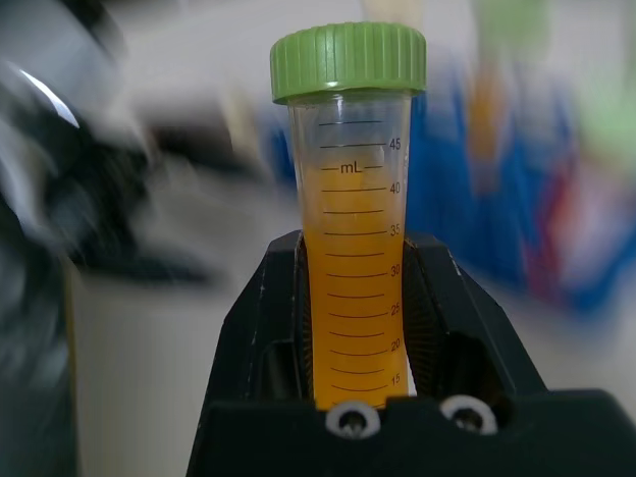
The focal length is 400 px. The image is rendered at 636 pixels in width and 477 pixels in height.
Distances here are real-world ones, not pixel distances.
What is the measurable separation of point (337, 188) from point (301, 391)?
40 mm

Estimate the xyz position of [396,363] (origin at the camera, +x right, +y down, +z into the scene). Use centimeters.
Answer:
(2.0, 3.2, 10.3)

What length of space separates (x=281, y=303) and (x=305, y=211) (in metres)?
0.028

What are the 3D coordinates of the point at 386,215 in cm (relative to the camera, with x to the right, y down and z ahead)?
(1.5, -0.5, 8.7)

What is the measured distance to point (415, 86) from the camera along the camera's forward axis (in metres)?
0.078

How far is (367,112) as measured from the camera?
7.9 centimetres

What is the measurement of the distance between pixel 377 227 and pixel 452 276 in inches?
0.75

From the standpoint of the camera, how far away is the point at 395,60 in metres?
0.074

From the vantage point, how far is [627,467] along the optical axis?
4.8 centimetres

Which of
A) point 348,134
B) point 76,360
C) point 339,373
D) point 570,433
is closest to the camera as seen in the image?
point 570,433

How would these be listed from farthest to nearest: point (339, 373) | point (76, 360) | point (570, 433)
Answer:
point (76, 360), point (339, 373), point (570, 433)

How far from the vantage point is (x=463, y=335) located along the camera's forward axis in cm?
6.4

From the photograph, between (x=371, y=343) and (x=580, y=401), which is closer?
(x=580, y=401)

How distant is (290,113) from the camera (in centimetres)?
8.7

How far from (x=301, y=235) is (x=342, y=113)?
0.032 meters

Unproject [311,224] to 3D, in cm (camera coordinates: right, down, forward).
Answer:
(-0.2, -0.3, 9.2)

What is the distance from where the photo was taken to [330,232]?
8.8 centimetres

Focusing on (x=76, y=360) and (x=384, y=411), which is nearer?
(x=384, y=411)

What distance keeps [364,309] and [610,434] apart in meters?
0.050

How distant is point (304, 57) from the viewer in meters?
0.074

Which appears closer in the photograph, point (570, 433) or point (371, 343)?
point (570, 433)

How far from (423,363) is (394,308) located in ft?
0.071

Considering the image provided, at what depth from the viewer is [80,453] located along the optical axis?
206mm
